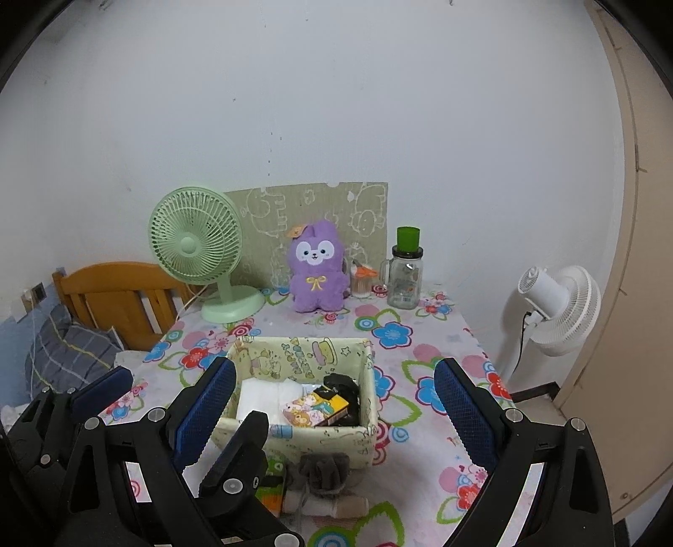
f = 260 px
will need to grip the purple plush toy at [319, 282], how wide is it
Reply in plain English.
That'd be about 0.123 m.
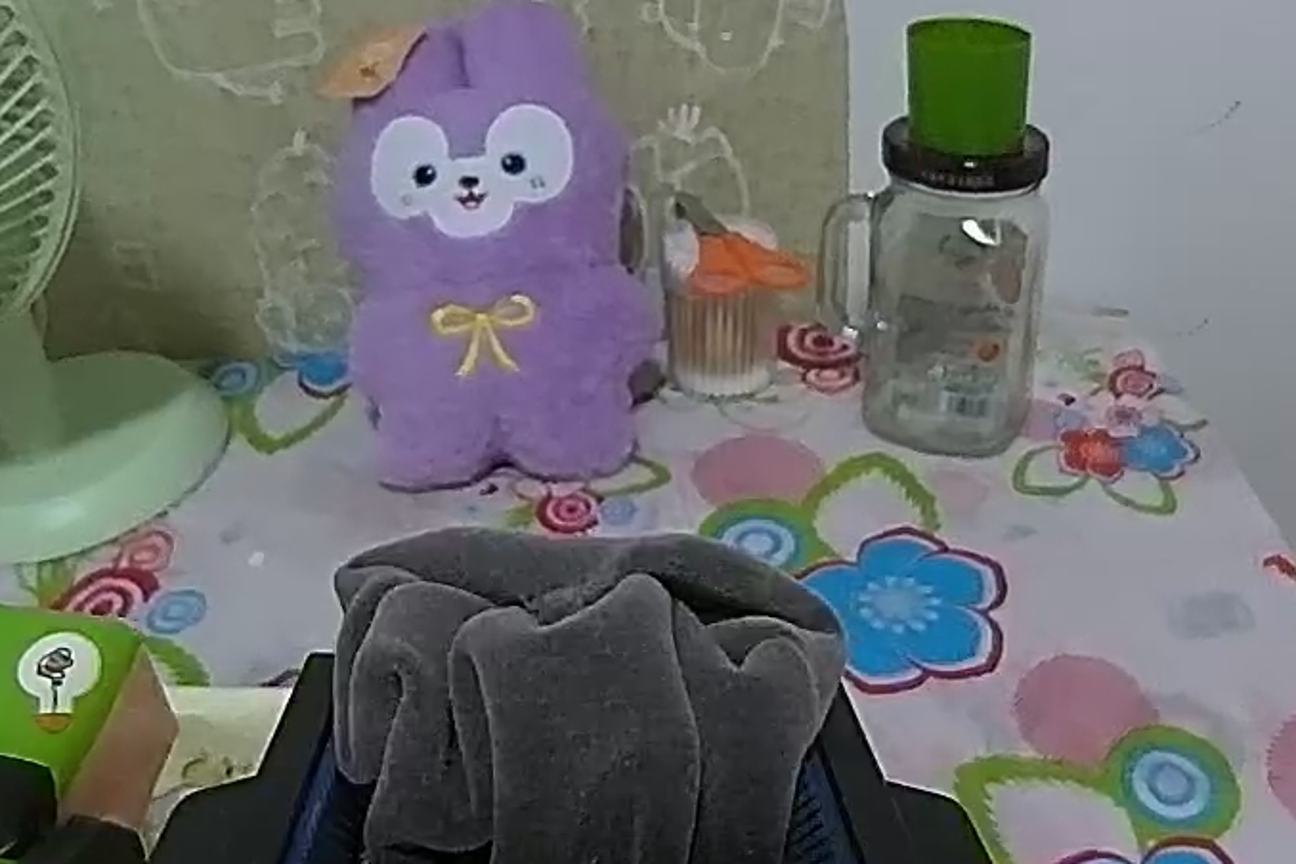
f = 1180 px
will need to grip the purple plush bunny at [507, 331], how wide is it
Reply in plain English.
That'd be about 0.121 m.
